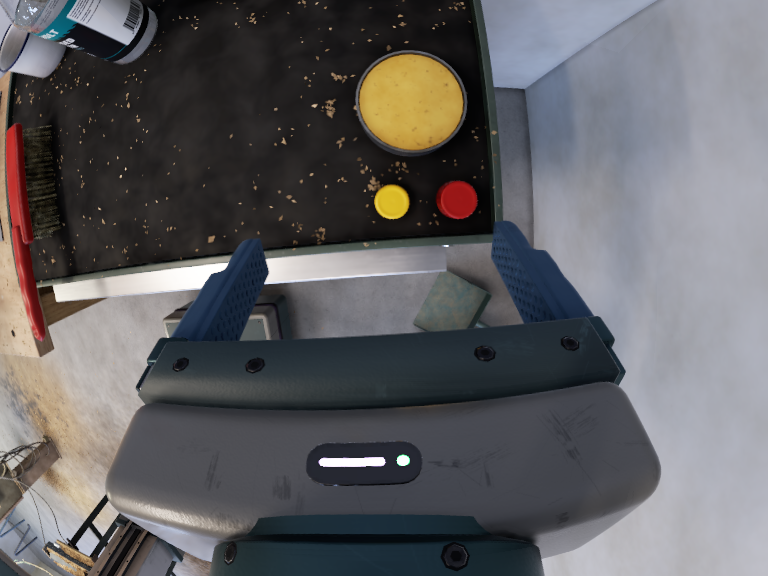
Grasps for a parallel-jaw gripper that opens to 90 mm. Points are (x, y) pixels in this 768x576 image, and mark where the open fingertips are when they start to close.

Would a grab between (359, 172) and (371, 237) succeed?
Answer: No

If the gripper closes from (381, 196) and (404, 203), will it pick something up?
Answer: No

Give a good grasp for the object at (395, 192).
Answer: [[376, 225], [407, 178]]

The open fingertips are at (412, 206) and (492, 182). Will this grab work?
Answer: Yes

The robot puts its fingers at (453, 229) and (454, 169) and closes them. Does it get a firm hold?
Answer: Yes

